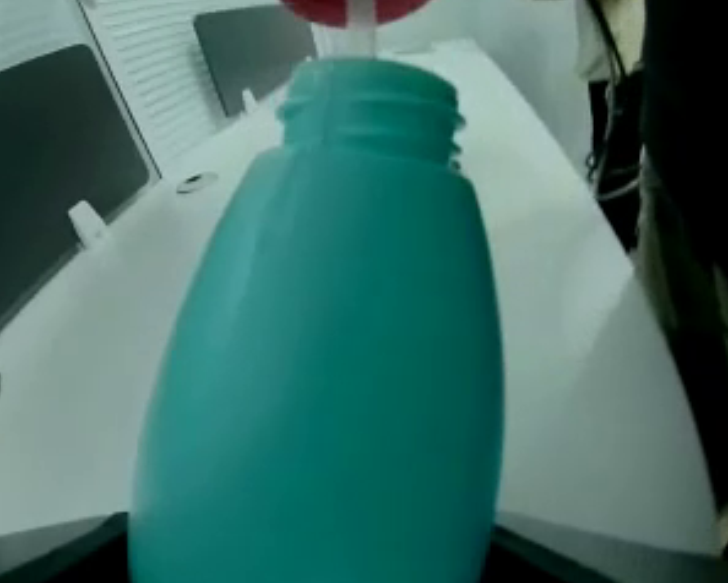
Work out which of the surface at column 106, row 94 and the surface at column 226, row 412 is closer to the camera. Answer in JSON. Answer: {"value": "surface at column 226, row 412"}
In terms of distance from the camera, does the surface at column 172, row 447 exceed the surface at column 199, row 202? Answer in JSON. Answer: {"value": false}
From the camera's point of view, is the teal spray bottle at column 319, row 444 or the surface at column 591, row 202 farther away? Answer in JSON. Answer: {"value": "surface at column 591, row 202"}
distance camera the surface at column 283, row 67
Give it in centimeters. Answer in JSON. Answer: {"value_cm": 101.2}
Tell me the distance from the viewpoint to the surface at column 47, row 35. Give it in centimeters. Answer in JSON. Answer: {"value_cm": 34.2}
